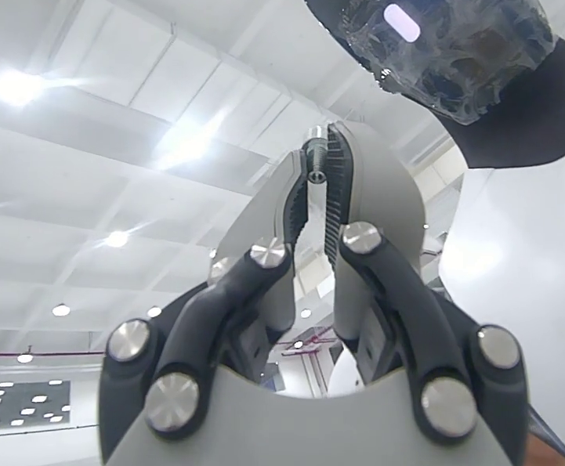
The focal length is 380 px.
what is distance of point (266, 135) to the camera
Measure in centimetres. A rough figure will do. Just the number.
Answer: 460
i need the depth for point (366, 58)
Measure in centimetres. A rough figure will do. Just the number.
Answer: 31
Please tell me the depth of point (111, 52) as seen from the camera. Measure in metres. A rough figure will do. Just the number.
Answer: 3.66
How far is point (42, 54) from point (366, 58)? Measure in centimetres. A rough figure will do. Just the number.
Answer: 466
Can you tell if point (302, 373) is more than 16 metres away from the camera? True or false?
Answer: false
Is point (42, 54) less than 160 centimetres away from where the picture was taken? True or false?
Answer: false
